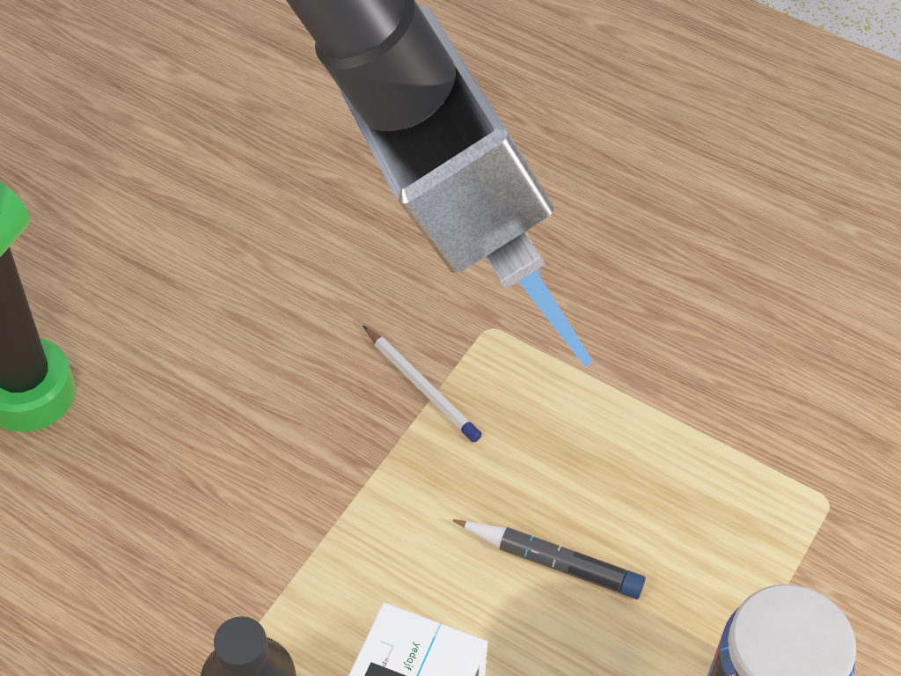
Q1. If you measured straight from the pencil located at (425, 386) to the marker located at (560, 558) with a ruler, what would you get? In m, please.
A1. 0.178 metres

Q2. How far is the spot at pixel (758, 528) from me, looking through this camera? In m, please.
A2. 1.147 metres

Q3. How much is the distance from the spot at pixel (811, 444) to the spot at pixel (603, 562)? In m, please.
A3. 0.200 metres

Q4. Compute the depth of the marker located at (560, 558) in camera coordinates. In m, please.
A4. 1.111 metres

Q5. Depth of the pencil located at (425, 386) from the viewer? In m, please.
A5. 1.203 metres

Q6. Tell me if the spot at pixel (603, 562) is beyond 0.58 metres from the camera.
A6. Yep

